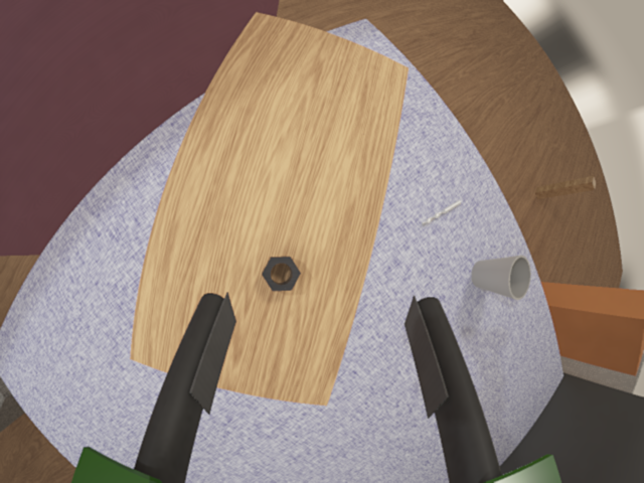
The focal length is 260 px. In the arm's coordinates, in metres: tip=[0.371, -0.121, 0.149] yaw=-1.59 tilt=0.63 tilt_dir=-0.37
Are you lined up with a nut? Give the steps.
Nut: at (292, 279)
Where the gripper would land if lowered vertically: (276, 268)
Offset right in the picture: about 0.016 m
Offset up in the picture: about -0.012 m
Picture right, in the arm's axes = (cos(yaw), sin(yaw)) = (cos(-1.59), sin(-1.59)) = (-0.019, -1.000)
Picture up, in the arm's axes = (-sin(yaw), cos(yaw)) = (1.000, -0.019)
Move = offset right * picture right + offset up * picture up = 0.016 * (-0.019, -1.000) + (-0.012) * (1.000, -0.019) = (-0.012, -0.016) m
New position = tip + move = (0.371, -0.121) + (-0.012, -0.016) = (0.359, -0.137) m
Length of the move = sqrt((-0.012)^2 + (-0.016)^2) = 0.02000 m
Lined up (within 0.02 m)? 0.02000 >= 0.02, so no
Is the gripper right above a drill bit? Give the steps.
Drill bit: at (443, 211)
Where the gripper would land if lowered vertically: (276, 268)
Offset right in the picture: about 0.242 m
Offset up in the picture: about 0.082 m
Picture right, in the arm's axes = (cos(yaw), sin(yaw)) = (cos(-1.59), sin(-1.59)) = (-0.019, -1.000)
Picture up, in the arm's axes = (-sin(yaw), cos(yaw)) = (1.000, -0.019)
Move = offset right * picture right + offset up * picture up = 0.242 * (-0.019, -1.000) + 0.082 * (1.000, -0.019) = (0.077, -0.244) m
New position = tip + move = (0.371, -0.121) + (0.077, -0.244) = (0.448, -0.365) m
Length of the move = sqrt(0.077^2 + (-0.244)^2) = 0.256 m
Lined up (within 0.02 m)? 0.256 >= 0.02, so no
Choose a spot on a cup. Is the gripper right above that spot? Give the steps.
Cup: at (499, 276)
Where the gripper would land if lowered vertically: (276, 268)
Offset right in the picture: about 0.304 m
Offset up in the picture: about -0.014 m
Picture right, in the arm's axes = (cos(yaw), sin(yaw)) = (cos(-1.59), sin(-1.59)) = (-0.019, -1.000)
Picture up, in the arm's axes = (-sin(yaw), cos(yaw)) = (1.000, -0.019)
Move = offset right * picture right + offset up * picture up = 0.304 * (-0.019, -1.000) + (-0.014) * (1.000, -0.019) = (-0.020, -0.304) m
New position = tip + move = (0.371, -0.121) + (-0.020, -0.304) = (0.351, -0.425) m
Length of the move = sqrt((-0.020)^2 + (-0.304)^2) = 0.305 m
Lined up (within 0.02 m)? 0.305 >= 0.02, so no
